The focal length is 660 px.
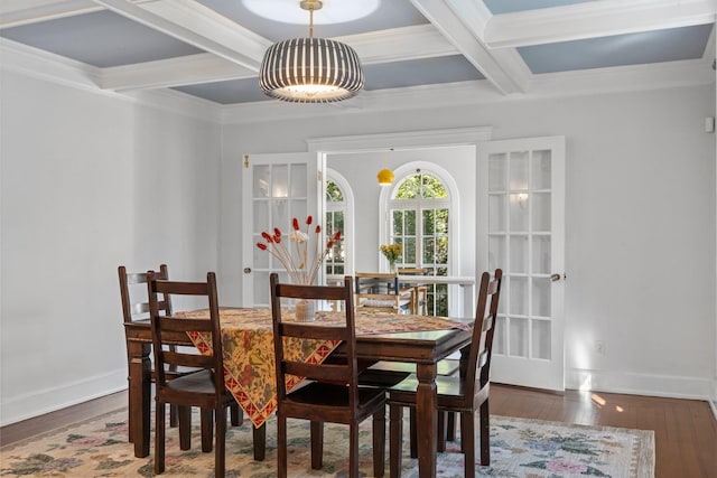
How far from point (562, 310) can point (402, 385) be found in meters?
2.55

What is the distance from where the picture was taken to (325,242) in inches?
297

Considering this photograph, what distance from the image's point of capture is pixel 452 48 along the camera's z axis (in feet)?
14.1

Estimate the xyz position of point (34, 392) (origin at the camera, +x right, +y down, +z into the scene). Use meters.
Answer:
(-2.32, 1.10, 4.75)

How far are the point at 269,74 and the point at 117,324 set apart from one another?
10.1ft

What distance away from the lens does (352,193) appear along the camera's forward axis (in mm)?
10000

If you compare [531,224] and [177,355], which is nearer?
[177,355]

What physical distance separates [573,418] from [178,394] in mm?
2730

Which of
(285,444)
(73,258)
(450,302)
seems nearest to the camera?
(285,444)

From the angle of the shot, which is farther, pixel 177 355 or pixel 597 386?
pixel 597 386

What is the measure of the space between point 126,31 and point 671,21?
11.0 feet

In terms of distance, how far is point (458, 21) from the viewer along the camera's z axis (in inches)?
152

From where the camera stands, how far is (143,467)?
3529mm

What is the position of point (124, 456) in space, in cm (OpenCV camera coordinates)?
(-131, 122, 372)

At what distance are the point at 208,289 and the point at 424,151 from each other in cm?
674

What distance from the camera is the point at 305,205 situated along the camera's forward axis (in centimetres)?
654

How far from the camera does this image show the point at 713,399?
4738 mm

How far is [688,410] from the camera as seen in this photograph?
4.77 meters

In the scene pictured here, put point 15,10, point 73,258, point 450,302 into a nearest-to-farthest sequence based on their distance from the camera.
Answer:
point 15,10 < point 73,258 < point 450,302

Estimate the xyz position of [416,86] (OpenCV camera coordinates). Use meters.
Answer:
(0.51, -1.36, 5.93)

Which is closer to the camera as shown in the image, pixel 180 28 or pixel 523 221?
pixel 180 28

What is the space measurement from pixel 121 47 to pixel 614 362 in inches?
177

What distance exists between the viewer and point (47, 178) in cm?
489
